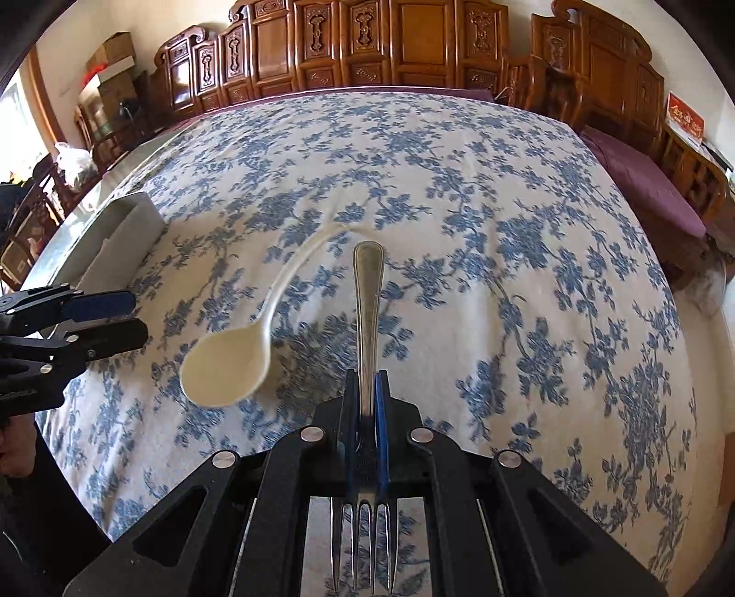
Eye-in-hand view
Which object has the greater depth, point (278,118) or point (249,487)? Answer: point (278,118)
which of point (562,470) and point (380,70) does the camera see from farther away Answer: point (380,70)
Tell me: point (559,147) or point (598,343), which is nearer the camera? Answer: point (598,343)
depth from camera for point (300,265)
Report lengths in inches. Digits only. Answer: 8.2
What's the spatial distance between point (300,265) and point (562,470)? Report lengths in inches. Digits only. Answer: 8.9
